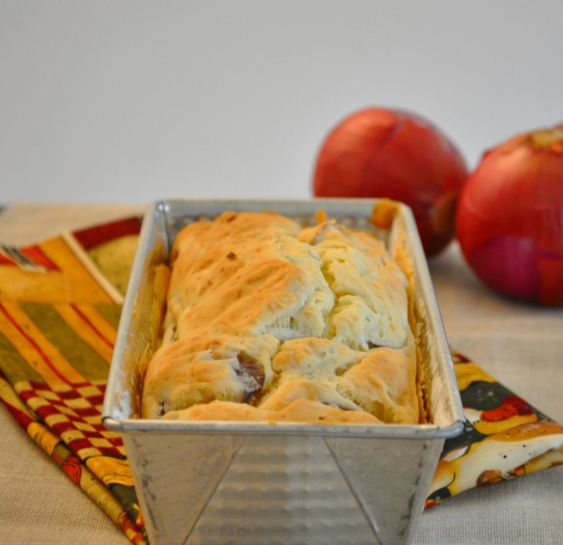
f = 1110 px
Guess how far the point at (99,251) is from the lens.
about 24.7 inches
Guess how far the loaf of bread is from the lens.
about 17.5 inches
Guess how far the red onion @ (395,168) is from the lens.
about 24.8 inches
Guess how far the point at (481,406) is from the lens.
about 20.0 inches
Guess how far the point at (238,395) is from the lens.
about 16.5 inches
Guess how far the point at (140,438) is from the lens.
about 15.3 inches
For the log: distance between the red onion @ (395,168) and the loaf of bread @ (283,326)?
about 8.4 inches
